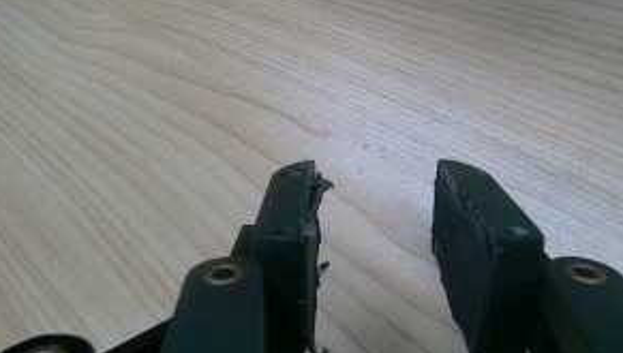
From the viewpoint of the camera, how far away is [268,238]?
0.075 metres

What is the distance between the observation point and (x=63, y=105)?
22.2 cm

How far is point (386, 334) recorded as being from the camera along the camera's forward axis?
0.401 feet

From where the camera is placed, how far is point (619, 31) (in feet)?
0.408

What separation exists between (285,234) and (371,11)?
114 mm

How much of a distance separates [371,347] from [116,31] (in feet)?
0.618

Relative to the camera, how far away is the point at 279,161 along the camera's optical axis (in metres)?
0.158

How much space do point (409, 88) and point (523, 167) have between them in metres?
0.044

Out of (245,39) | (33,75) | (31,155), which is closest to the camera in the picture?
(245,39)

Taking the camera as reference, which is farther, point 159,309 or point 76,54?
point 76,54

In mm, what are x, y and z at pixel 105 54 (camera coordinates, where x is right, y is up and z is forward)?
(-96, 57, 222)

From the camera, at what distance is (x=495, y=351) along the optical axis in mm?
77

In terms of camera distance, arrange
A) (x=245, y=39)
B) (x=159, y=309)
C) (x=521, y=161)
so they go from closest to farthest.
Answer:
1. (x=521, y=161)
2. (x=159, y=309)
3. (x=245, y=39)

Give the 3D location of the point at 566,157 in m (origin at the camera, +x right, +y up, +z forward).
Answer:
(0.067, 0.005, 0.119)

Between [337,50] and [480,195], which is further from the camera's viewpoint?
[337,50]

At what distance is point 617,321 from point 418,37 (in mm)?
114

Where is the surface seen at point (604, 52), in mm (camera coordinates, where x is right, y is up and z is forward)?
(82, 35, 124)

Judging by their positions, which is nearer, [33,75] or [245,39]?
[245,39]

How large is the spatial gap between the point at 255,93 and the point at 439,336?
0.348ft

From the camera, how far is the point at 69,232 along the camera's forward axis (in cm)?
18.8

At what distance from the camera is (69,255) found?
0.184m

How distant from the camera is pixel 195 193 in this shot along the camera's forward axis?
168 millimetres

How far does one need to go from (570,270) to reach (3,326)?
0.660 ft
